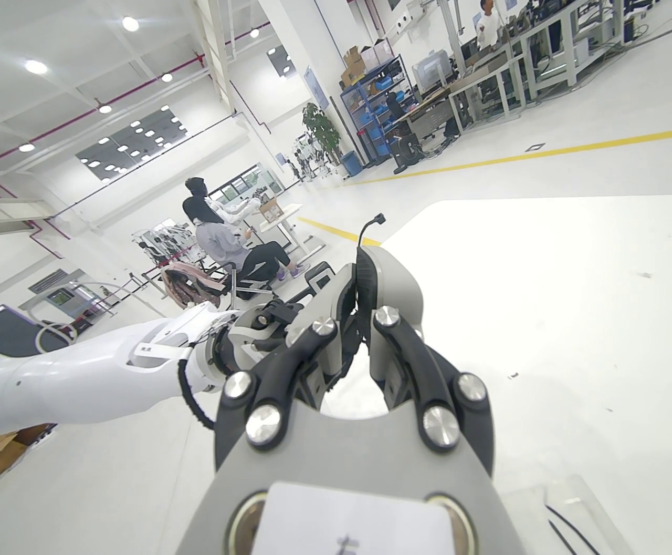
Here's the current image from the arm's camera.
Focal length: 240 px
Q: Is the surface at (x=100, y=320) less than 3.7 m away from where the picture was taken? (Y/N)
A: N
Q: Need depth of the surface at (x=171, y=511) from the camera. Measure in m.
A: 1.147 m
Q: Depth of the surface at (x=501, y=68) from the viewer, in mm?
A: 3063 mm
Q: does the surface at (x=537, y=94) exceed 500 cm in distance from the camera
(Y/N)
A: N
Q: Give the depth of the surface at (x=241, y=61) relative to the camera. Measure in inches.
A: 212.9 in
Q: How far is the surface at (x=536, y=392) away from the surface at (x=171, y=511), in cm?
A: 179.7 cm
